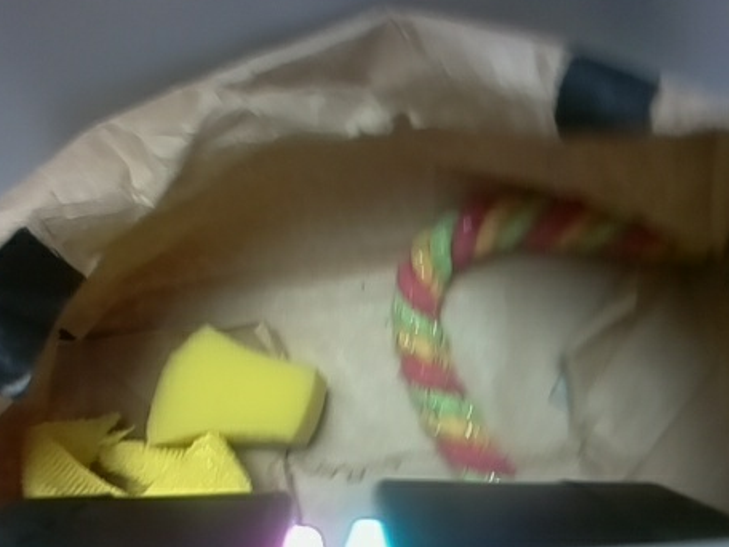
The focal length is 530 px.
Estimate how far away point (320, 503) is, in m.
0.193
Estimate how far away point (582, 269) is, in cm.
18.6
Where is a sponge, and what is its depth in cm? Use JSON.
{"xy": [248, 397], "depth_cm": 17.7}
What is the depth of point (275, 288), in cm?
21.0
